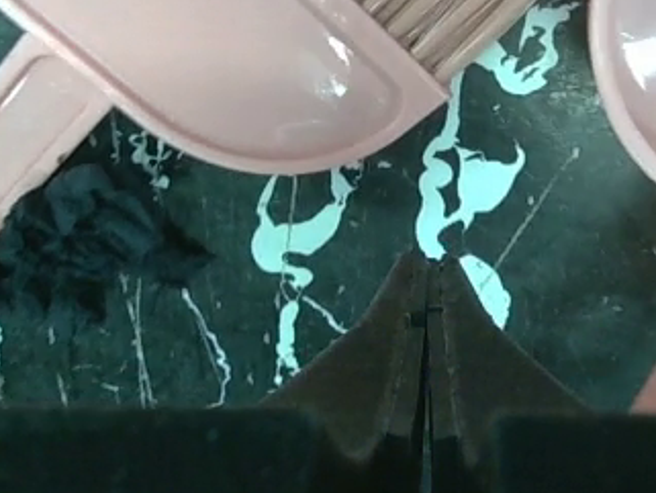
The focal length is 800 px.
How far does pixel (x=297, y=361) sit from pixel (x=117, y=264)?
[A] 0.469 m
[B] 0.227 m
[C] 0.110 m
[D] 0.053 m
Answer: [D]
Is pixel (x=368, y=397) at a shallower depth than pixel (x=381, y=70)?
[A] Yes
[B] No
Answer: [A]
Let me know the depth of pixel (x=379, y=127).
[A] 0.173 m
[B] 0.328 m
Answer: [A]
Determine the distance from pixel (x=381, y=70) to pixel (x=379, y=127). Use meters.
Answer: 0.013 m
